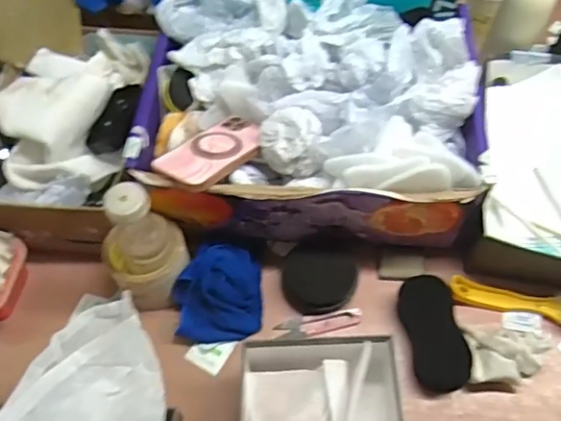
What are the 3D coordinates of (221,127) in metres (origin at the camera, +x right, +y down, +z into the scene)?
(-0.072, -0.102, 0.697)

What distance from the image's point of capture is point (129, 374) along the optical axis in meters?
0.543

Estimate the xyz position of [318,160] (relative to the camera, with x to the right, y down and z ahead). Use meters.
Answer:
(0.042, -0.055, 0.622)

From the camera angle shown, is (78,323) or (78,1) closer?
(78,323)

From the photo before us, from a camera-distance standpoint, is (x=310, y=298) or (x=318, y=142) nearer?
(x=318, y=142)

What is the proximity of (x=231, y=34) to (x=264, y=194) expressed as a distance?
219mm

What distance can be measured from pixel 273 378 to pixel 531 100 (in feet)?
1.701

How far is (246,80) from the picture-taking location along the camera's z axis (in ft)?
2.293

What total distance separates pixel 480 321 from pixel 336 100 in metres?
0.311

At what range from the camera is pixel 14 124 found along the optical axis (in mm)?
652

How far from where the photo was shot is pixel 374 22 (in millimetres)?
669

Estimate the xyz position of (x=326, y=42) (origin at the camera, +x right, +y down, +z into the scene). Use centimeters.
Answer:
(5.4, -19.7, 66.2)

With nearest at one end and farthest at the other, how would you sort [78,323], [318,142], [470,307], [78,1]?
[78,323] → [318,142] → [470,307] → [78,1]

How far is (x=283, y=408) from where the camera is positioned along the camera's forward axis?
566mm

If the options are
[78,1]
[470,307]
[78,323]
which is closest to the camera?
[78,323]

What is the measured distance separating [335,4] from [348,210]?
0.246 metres

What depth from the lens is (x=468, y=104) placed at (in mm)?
628

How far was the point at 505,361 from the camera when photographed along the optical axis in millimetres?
612

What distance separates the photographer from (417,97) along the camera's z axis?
2.039ft

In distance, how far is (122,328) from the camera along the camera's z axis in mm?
538

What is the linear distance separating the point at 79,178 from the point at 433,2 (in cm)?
49.3

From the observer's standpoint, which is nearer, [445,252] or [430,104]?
[430,104]

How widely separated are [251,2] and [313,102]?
16.7 centimetres
